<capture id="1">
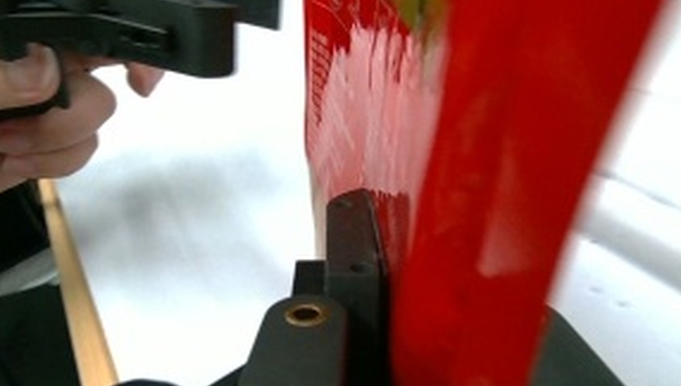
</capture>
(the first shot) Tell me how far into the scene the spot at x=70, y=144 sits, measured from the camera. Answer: 229 millimeters
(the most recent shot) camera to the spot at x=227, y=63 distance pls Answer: 165 millimeters
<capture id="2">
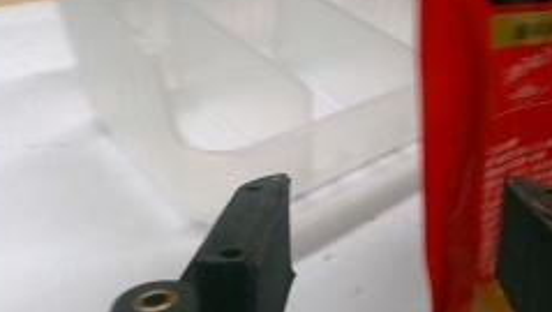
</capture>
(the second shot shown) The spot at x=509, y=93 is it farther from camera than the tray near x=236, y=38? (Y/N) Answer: N
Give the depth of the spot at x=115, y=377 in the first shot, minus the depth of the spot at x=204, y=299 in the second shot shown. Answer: 141 millimeters
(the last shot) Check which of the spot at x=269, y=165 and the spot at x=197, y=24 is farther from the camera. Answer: the spot at x=197, y=24
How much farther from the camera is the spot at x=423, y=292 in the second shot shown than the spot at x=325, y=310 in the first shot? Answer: 140 millimeters
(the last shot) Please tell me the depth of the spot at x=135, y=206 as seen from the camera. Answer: 247 millimeters
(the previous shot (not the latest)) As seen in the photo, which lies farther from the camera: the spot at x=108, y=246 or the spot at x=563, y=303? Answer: the spot at x=108, y=246
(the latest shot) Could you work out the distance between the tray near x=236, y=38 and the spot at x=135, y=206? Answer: 95 millimeters
